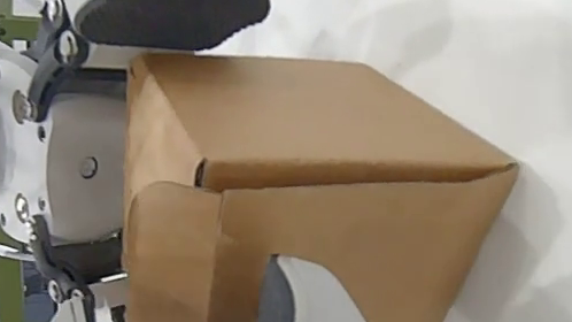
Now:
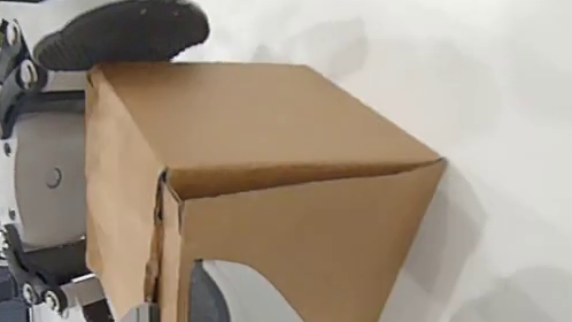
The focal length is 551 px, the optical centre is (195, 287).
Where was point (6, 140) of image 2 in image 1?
[40, 124]
